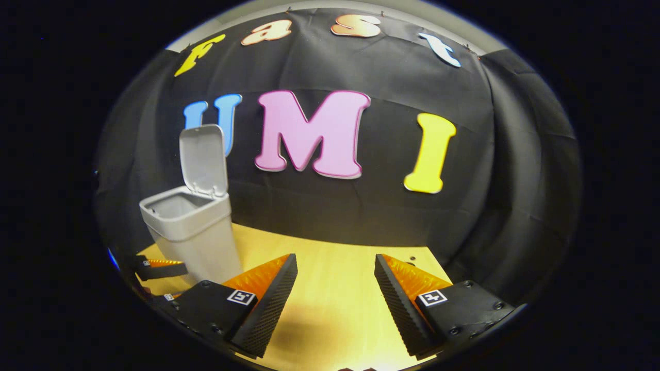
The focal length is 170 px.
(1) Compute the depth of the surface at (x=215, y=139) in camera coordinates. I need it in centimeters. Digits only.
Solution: 28
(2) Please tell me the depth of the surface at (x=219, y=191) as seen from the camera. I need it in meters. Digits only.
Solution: 0.32
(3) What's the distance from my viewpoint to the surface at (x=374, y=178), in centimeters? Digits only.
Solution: 50
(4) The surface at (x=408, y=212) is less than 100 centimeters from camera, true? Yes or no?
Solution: yes
